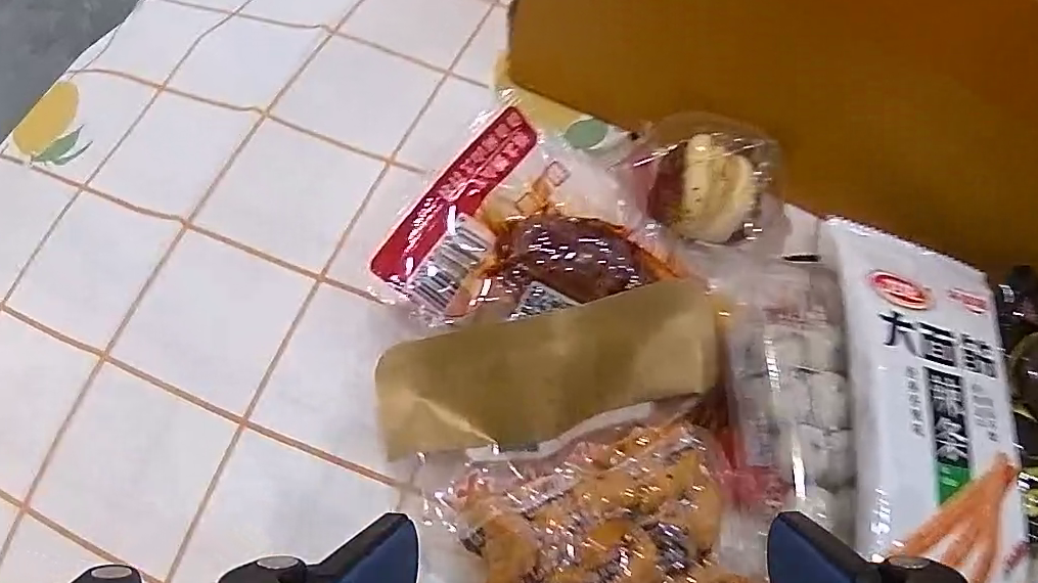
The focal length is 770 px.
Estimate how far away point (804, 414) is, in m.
0.195
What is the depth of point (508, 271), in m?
0.196
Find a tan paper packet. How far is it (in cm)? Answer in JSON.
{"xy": [488, 385], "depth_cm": 17.6}
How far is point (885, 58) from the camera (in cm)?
20.1
